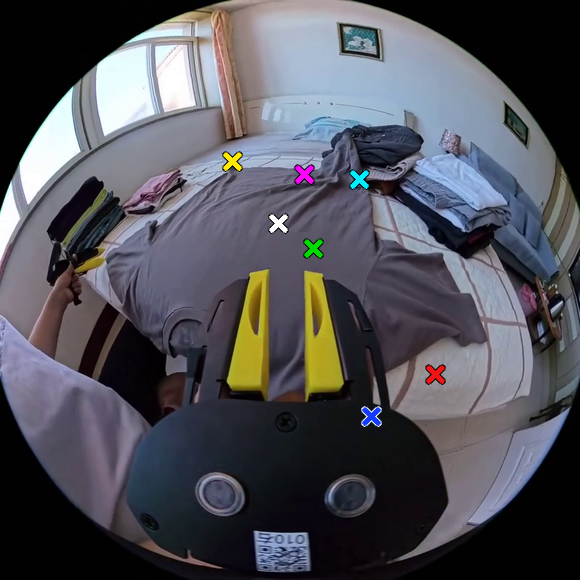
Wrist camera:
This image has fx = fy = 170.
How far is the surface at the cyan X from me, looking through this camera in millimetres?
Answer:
453
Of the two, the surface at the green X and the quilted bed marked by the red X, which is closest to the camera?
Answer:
quilted bed marked by the red X
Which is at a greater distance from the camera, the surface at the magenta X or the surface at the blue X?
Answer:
surface at the magenta X
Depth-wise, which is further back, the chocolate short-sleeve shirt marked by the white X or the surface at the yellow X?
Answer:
surface at the yellow X
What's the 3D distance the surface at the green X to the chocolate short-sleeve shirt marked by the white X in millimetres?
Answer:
110
